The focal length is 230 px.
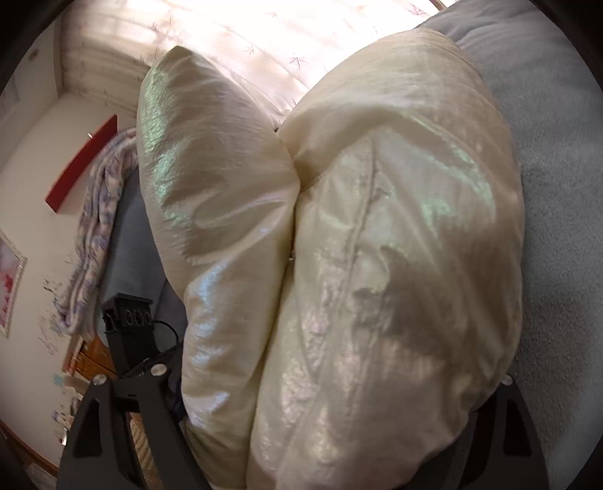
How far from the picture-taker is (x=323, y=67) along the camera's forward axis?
695 mm

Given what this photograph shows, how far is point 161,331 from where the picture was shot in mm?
651

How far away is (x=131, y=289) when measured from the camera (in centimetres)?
56.7

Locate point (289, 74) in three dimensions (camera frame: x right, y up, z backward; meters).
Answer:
(-0.057, 0.806, -0.761)

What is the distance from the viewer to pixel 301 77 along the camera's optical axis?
0.769m

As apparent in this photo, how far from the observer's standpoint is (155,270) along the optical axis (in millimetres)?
646

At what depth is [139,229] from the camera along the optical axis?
0.589 metres

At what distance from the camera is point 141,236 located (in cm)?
59.4

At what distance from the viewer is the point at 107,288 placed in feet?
1.682

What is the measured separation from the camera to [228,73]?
78.6 cm
